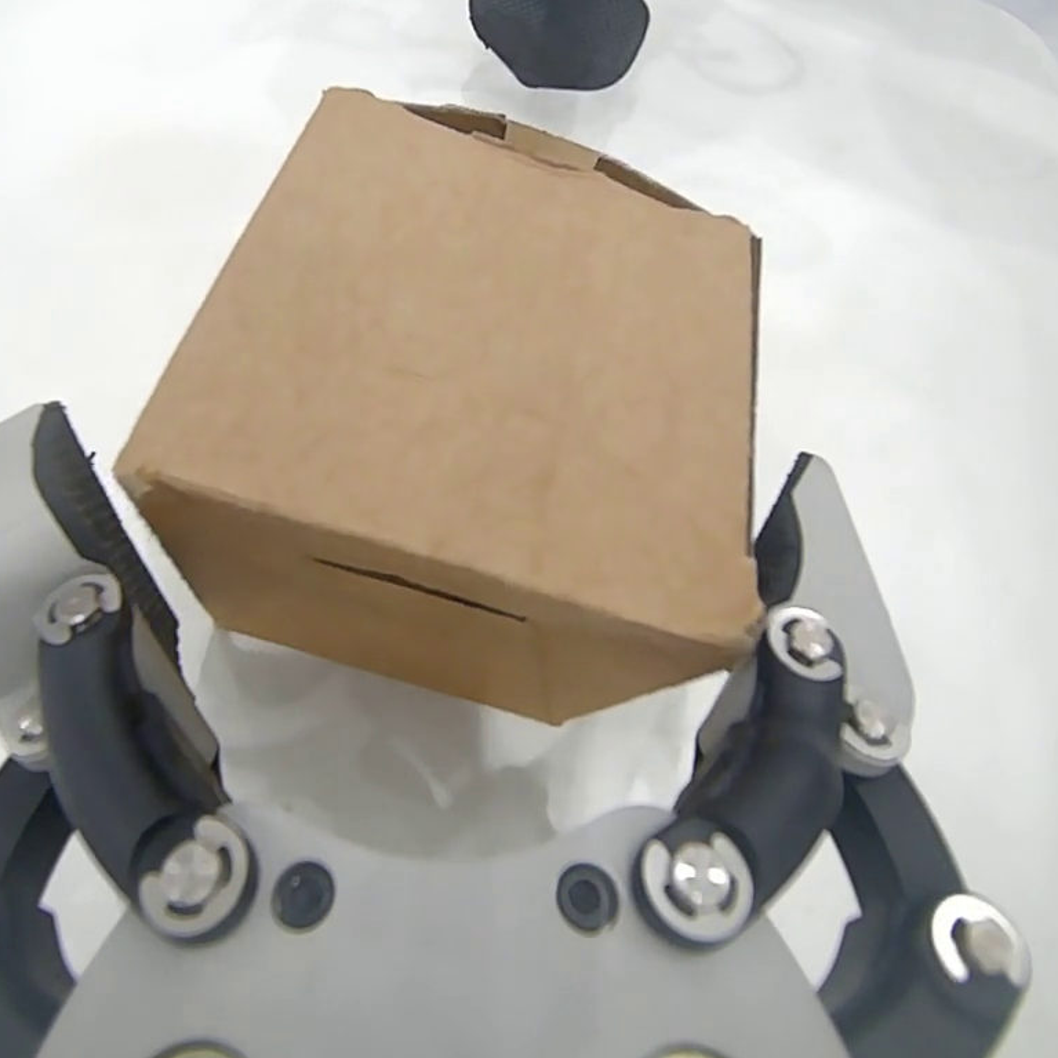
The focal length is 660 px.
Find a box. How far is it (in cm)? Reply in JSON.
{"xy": [440, 436], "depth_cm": 8.5}
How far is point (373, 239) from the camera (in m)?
0.100
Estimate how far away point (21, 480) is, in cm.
8.7
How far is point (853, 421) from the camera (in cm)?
20.9
